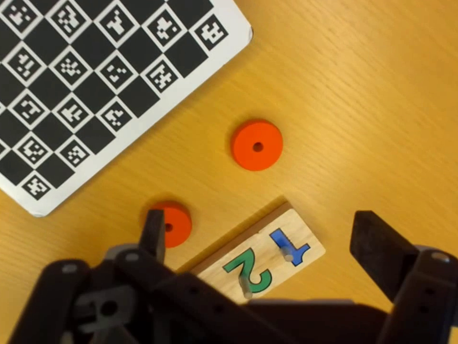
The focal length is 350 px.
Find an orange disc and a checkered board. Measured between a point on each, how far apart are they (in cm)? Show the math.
Orange disc: pixel (256, 144), depth ≈ 25.2 cm
Checkered board: pixel (38, 80), depth ≈ 22.0 cm
Difference across the image ≈ 14.8 cm
Depth difference = 25.2 - 22.0 = 3.2 cm
Distance = sqrt(difference across the image^2 + depth difference^2) = sqrt(14.8^2 + 3.2^2) = 15.1 cm
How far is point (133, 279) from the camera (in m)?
0.104
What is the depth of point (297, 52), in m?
0.236
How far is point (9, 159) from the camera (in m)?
0.241
